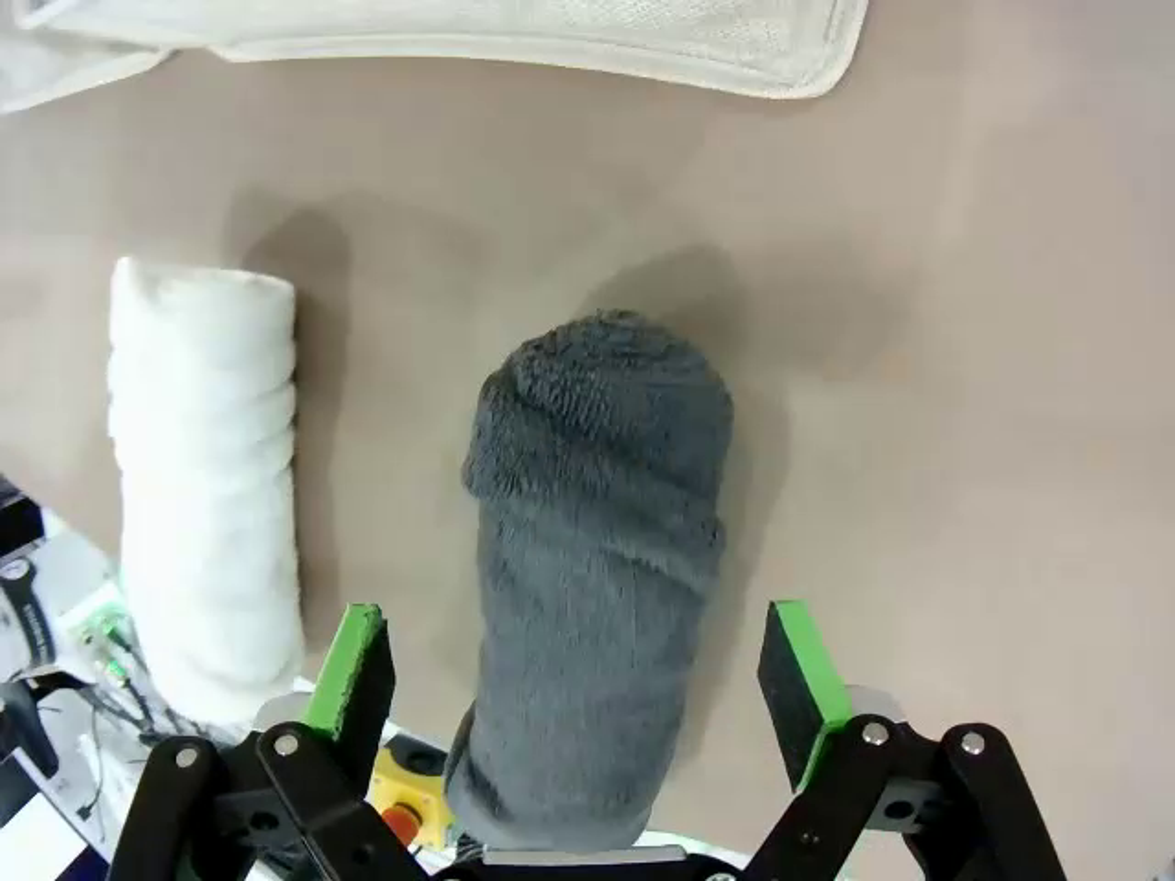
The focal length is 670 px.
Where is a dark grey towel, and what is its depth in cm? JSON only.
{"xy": [601, 426], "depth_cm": 16.5}
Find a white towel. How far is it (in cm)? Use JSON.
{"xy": [202, 338], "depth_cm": 21.4}
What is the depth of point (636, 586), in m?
0.17
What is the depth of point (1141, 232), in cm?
15.0
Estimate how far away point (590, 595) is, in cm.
17.1
